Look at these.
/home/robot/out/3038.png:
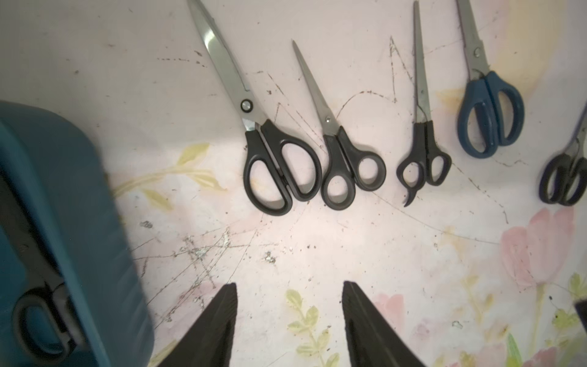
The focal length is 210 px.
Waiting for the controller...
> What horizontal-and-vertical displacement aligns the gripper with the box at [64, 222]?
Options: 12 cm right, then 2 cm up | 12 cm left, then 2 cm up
12 cm left, then 2 cm up
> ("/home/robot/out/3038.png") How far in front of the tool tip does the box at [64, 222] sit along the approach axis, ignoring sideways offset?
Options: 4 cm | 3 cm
3 cm
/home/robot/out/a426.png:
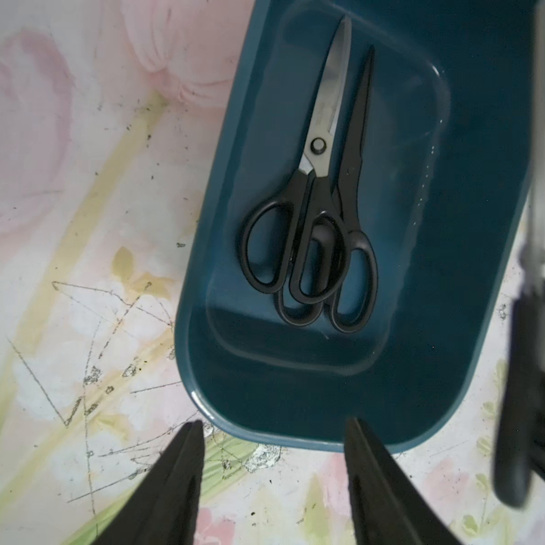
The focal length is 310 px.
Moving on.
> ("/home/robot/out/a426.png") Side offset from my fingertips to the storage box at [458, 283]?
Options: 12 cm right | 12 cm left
12 cm right
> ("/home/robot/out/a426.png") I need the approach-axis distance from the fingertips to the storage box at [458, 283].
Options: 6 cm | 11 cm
11 cm
